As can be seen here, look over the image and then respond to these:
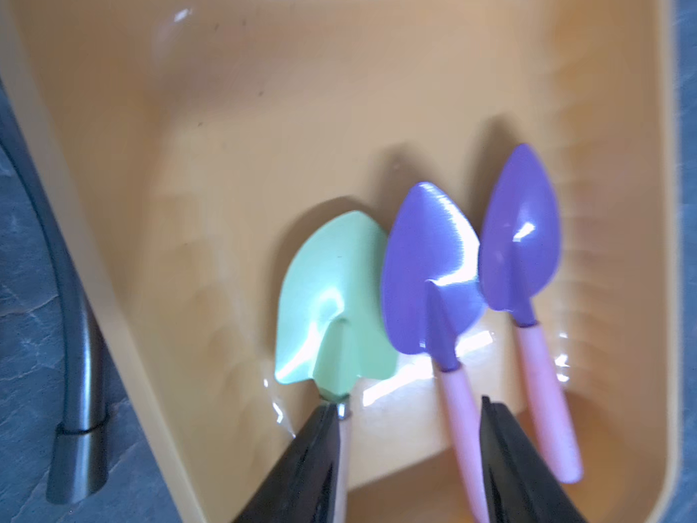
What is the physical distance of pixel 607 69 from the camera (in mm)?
156

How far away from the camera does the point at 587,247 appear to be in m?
0.20

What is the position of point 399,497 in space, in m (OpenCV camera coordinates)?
(0.038, 0.153, 0.243)

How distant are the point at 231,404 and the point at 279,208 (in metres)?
0.10

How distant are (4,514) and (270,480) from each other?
8.74 inches

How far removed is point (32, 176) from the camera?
0.17 m

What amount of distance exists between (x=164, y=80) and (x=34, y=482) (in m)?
0.20

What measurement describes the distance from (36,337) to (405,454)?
215 millimetres

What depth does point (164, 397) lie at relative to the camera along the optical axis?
0.452 feet

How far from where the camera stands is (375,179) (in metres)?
0.19

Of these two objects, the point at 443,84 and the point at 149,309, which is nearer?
the point at 149,309

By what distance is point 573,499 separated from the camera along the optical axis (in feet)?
0.72

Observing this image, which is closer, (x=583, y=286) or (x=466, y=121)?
(x=466, y=121)

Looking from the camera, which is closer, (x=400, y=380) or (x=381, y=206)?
(x=381, y=206)

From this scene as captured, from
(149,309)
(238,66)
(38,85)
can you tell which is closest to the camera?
(38,85)

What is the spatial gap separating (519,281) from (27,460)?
0.942 ft

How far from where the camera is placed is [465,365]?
22.7 centimetres

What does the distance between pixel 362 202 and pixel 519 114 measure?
0.11m

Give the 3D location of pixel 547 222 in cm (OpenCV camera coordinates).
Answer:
(13.5, -2.4, 20.7)

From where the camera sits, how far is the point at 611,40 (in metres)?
0.15

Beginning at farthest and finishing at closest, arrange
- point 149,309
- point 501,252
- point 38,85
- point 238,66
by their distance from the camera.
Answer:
point 501,252 → point 238,66 → point 149,309 → point 38,85

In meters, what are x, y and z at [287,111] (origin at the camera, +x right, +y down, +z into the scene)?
(-0.030, -0.074, 0.180)

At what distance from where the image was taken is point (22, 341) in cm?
19.5
